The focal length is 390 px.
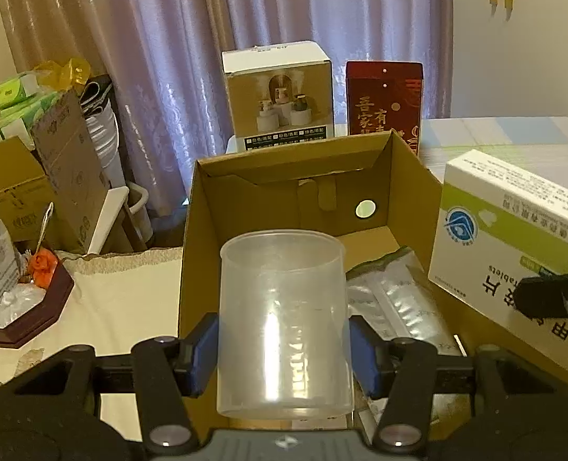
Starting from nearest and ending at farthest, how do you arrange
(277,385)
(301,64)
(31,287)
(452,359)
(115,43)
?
(452,359) → (277,385) → (301,64) → (31,287) → (115,43)

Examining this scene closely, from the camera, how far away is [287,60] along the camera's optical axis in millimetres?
446

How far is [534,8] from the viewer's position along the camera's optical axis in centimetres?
71.9

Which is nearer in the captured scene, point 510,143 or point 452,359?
point 452,359

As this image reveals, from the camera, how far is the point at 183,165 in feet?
5.367

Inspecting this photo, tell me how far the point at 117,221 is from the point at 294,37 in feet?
3.096

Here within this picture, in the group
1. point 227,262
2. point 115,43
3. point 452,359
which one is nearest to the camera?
point 452,359

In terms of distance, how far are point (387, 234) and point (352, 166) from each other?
104mm

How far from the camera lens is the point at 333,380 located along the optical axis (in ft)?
0.401

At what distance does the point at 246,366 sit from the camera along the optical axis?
0.126 meters

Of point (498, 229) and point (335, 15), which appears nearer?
point (498, 229)

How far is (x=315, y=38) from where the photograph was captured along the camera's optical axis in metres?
1.388

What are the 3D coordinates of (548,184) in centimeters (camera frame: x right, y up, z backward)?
(11.4, 2.0, -13.9)

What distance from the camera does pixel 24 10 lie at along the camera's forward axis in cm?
120.6

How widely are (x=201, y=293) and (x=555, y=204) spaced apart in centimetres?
24.6

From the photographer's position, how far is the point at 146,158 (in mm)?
1605

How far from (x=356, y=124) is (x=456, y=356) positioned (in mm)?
466

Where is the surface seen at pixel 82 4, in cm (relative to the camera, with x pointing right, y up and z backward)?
(-80.4, 89.7, -121.0)

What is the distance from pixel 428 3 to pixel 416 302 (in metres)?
1.406

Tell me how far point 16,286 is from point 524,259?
97.1 centimetres

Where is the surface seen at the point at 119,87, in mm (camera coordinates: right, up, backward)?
(-663, 573, -1397)

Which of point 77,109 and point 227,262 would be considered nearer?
point 227,262

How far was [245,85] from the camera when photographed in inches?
17.54
